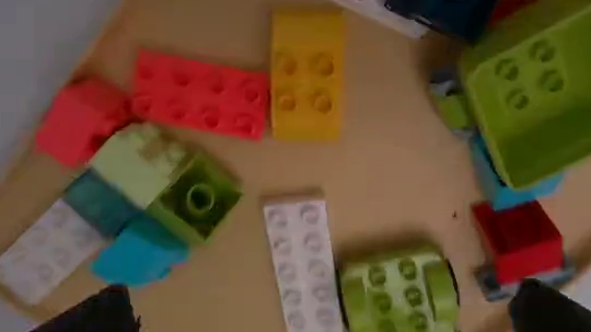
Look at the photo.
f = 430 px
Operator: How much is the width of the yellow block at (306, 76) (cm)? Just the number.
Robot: 3
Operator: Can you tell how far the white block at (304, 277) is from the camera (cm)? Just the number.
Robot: 24
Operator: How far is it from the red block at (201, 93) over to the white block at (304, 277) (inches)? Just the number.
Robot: 4
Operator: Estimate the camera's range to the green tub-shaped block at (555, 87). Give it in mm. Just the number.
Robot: 176
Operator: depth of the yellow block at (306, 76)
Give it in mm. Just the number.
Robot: 190
